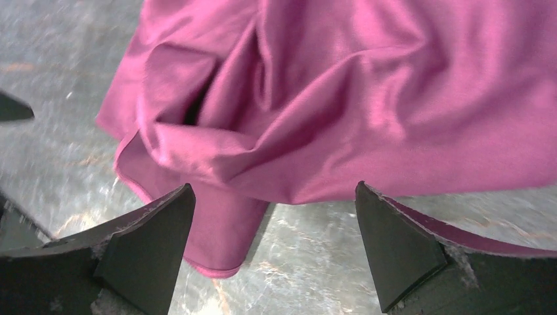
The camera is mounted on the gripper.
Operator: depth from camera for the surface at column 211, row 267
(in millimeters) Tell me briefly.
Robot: Estimated at 220 mm.
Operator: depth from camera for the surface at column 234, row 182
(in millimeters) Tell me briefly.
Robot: Estimated at 185 mm.
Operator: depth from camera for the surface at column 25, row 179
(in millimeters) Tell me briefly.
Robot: Estimated at 351 mm.
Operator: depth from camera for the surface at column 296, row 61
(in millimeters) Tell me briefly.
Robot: Estimated at 216 mm.
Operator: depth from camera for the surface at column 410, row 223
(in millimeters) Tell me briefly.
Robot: Estimated at 92 mm.
